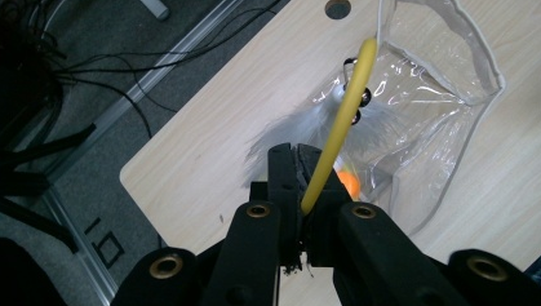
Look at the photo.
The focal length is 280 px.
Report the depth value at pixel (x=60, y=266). Roughly 126.7 cm.
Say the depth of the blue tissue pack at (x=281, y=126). No blue tissue pack in this image.
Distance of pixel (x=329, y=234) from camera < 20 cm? Yep.
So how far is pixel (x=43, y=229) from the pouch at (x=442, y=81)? Roughly 154.3 cm.
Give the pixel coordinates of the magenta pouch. No magenta pouch in this image.
